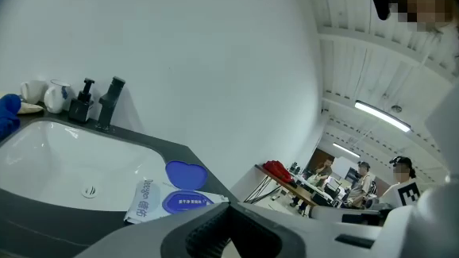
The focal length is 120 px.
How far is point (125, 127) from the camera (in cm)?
40.8
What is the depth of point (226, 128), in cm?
79.9
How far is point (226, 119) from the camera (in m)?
0.764
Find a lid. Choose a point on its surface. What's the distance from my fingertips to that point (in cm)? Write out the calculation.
Where the fingertips would meet: pixel (233, 199), depth ≈ 11.0 cm
Lid: pixel (185, 175), depth ≈ 28.3 cm
Forward = object depth − fingertip depth = 28.3 − 11.0 = 17.3 cm
Right of the fingertips ≈ -10.8 cm
Down from the fingertips ≈ 2.4 cm
Distance = √(forward² + right² + down²) = √(17.3² + (-10.8)² + 2.4²) = 20.5 cm
